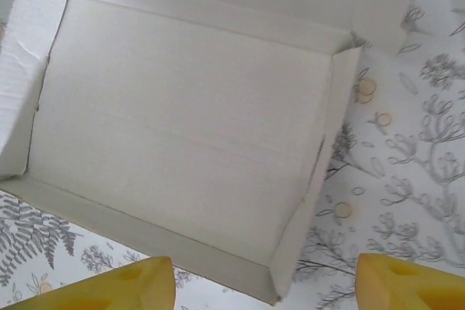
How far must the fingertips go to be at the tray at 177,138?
14.2 centimetres
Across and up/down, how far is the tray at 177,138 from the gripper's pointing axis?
left: 5.2 centimetres, then down: 2.2 centimetres
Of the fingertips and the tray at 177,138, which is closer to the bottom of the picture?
the fingertips
